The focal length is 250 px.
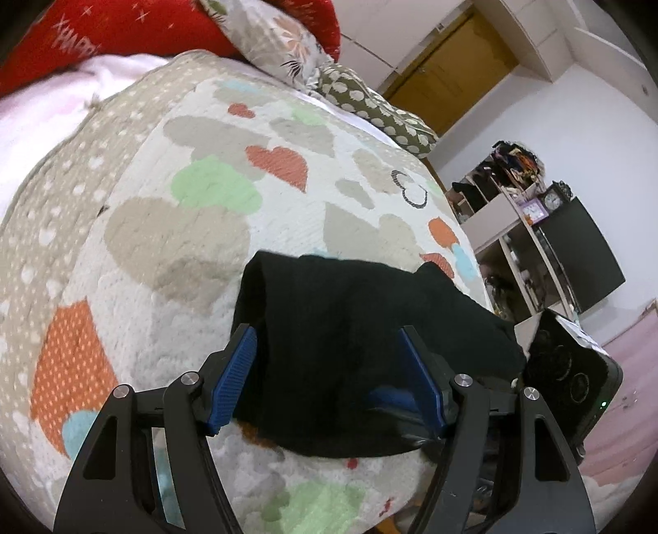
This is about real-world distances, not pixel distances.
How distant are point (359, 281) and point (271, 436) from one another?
0.135 metres

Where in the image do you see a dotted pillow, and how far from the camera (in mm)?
[378,110], 611 mm

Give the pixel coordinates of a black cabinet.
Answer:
(583, 255)

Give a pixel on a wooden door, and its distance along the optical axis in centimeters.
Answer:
(452,69), 193.3 centimeters

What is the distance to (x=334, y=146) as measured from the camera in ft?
1.379

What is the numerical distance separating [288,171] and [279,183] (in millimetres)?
33

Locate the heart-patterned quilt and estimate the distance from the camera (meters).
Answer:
(185, 246), 0.179 meters

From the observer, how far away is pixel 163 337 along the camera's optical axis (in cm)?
13.5

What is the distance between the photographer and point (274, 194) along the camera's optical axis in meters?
0.271

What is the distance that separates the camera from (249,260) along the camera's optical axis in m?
0.208

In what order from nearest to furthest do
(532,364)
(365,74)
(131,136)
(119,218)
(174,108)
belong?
(532,364)
(119,218)
(131,136)
(174,108)
(365,74)

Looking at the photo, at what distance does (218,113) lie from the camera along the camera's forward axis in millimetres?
293

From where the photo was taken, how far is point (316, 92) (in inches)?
22.17

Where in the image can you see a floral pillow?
(279,37)

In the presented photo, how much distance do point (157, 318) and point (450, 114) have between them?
346.6 centimetres

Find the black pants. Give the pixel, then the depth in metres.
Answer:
[350,328], 0.178 metres

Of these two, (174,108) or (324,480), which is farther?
(174,108)

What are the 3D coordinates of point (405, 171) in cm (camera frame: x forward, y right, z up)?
(58.4, 20.0, 24.6)

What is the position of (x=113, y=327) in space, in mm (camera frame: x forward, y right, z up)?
(116, -136, -38)

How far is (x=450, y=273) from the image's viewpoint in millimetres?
417

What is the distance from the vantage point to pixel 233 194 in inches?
9.26

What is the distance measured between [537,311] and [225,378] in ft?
5.520

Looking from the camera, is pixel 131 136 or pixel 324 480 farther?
pixel 131 136
